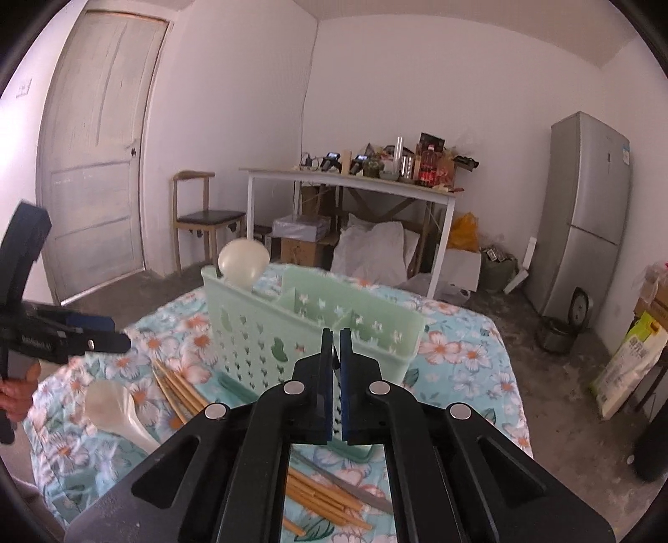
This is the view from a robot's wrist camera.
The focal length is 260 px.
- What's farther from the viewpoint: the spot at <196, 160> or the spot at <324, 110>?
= spot at <324, 110>
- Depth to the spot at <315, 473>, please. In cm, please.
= 17
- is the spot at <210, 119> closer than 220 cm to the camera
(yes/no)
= yes
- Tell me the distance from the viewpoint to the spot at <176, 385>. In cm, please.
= 22
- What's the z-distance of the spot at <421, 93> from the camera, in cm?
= 182
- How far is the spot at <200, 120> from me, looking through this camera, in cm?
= 140
